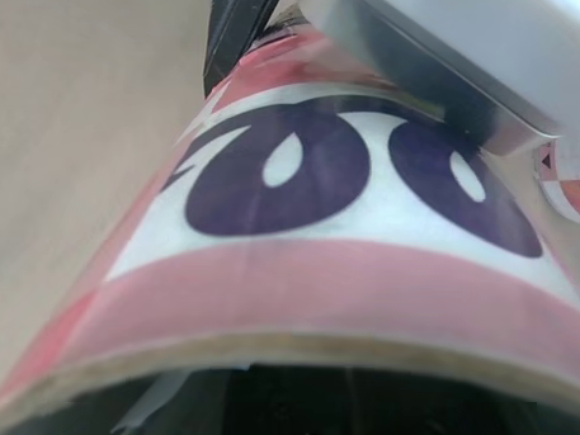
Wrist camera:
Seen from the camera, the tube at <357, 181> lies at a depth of 5.4 centimetres.
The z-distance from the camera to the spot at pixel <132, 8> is 15.9 centimetres.
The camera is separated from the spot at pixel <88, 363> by 4.4 centimetres.
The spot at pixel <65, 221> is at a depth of 15.5 centimetres.
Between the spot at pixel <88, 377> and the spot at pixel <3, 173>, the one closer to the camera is the spot at pixel <88, 377>.
